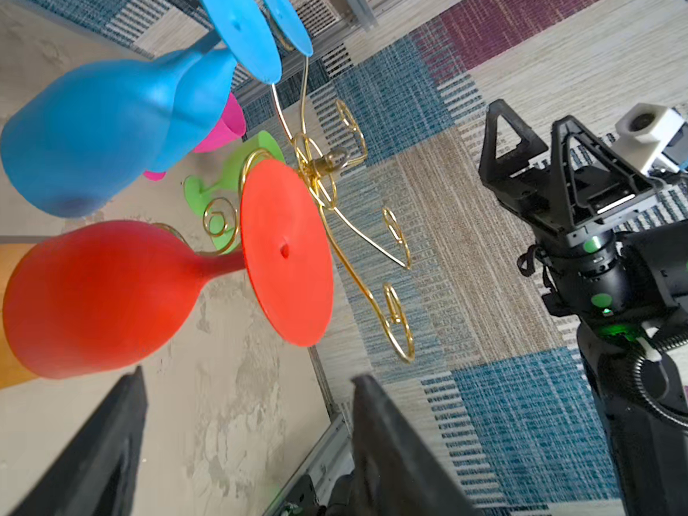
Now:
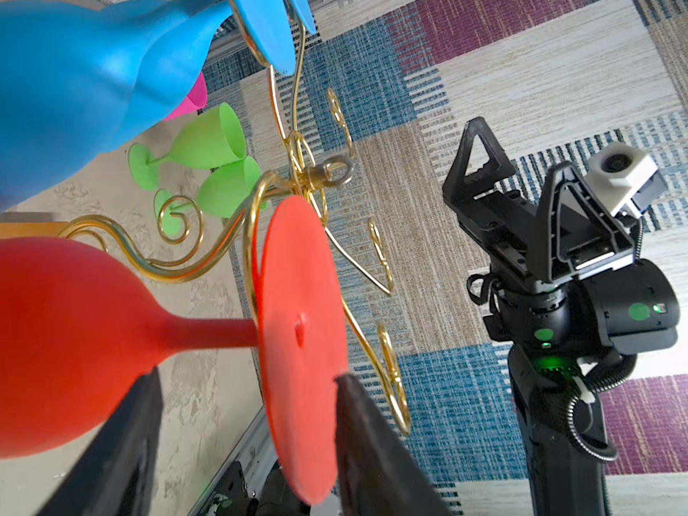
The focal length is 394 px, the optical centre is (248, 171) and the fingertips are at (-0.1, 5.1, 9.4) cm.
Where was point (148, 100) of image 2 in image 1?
[185, 123]
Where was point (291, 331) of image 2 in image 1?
[276, 249]
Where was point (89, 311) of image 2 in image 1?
[148, 258]
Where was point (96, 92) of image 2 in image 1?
[144, 116]
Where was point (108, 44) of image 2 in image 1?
[149, 82]
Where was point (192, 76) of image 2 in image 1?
[221, 103]
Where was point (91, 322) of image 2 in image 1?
[150, 264]
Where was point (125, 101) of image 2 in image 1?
[166, 120]
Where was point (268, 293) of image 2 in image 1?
[251, 219]
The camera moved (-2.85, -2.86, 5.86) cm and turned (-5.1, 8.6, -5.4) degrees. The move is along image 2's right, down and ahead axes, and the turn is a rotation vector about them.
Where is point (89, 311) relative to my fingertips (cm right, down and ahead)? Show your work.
Same point in image 1: (148, 258)
Lens distortion: small
Without the rotation = (148, 258) rotated by (5.1, -8.6, 5.4) degrees = (78, 212)
Shift in y = 212 − 311 = -99 px
Pixels from centre = 212 − 171 = 41 px
Depth = (focal length × move down − pixels from centre × move ahead) ÷ shift = (394 × (-2.86) − 41 × 5.86) ÷ (-99) = (-1126.84 − 240.26) ÷ (-99) = -1367.1 ÷ (-99) = 13.8 cm
Right of the camera ≈ -5.6 cm
Down from the camera ≈ 4.6 cm
Offset = (right, down, depth) − fingertips = (-5.6, 4.6, 13.8) − (-0.1, 5.1, 9.4) = (-5.5, -0.5, 4.4) cm
Would closing now pinch that exact spot? no
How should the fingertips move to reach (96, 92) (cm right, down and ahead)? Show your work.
Same point in image 1: (144, 116)
Lens distortion: small
Without the rotation = (144, 116) rotated by (5.1, -8.6, 5.4) degrees = (83, 63)
Shift in y = 63 − 92 = -29 px
Pixels from centre = 63 − 171 = -108 px
Depth = (focal length × move down − pixels from centre × move ahead) ÷ shift = (394 × (-2.86) − (-108) × 5.86) ÷ (-29) = (-1126.84 − (-632.88)) ÷ (-29) = -493.96 ÷ (-29) = 17.0 cm
Right of the camera ≈ -6.6 cm
Down from the camera ≈ -3.2 cm
Offset = (right, down, depth) − fingertips = (-6.6, -3.2, 17.0) − (-0.1, 5.1, 9.4) = (-6.5, -8.3, 7.6) cm
Would closing now pinch that exact spot? no
